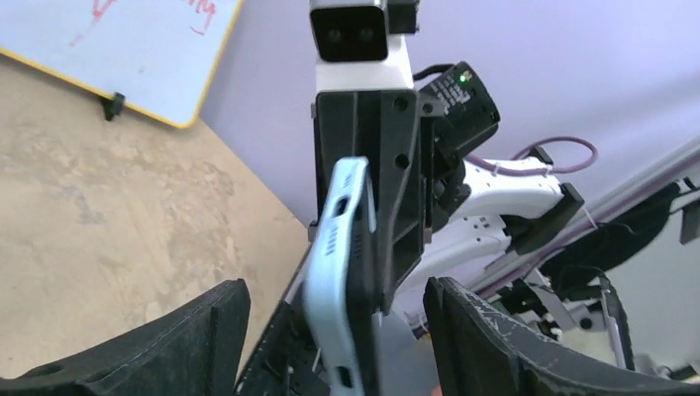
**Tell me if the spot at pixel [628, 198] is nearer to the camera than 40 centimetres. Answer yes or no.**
No.

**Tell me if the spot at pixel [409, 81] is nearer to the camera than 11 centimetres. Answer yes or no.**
No.

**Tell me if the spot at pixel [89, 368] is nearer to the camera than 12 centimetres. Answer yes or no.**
Yes.

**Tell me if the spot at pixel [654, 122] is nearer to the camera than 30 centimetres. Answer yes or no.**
No.

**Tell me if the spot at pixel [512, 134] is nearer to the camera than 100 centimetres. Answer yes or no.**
Yes.

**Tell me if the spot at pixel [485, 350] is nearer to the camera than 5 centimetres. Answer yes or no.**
No.

